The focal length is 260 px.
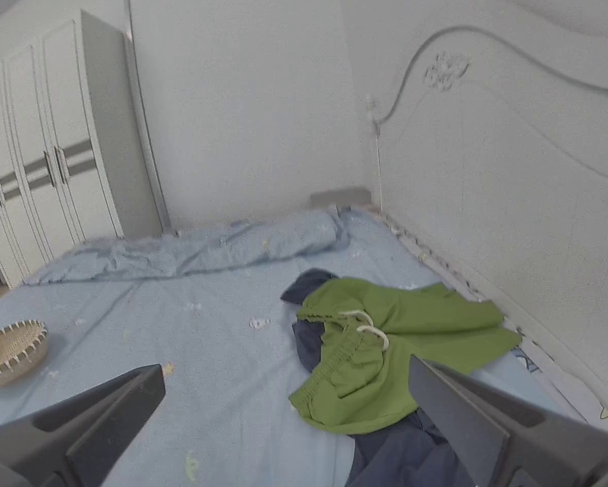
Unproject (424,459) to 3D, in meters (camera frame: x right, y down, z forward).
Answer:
(0.156, 0.267, 0.262)

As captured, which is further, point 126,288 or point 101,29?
point 101,29

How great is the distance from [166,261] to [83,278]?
43.7cm

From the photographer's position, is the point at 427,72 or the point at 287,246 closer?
the point at 427,72

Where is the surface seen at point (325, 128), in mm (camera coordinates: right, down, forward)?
(161, -814, 1782)

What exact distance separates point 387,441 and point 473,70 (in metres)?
0.721

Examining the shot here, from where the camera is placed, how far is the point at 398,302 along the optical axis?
1.705 feet

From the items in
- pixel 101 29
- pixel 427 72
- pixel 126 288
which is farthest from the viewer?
pixel 101 29

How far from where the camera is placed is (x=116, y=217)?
4.546 ft

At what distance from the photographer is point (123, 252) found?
103.0cm

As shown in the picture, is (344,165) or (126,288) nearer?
(126,288)

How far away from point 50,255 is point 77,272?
3.180 ft

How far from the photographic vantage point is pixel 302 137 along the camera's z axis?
70.62 inches

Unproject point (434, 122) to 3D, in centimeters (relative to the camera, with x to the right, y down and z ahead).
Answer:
(39.2, -35.1, 70.3)

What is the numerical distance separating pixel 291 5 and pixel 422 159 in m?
1.562

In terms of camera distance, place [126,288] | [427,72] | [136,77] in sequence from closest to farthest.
[427,72]
[126,288]
[136,77]

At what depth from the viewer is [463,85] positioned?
522 millimetres

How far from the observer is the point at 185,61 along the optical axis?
1527 mm

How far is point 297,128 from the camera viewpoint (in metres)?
1.767

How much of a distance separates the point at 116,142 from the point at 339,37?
5.516 ft

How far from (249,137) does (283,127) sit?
24.6cm

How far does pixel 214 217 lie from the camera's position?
195.6 cm

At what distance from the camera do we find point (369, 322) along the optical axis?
46.7cm
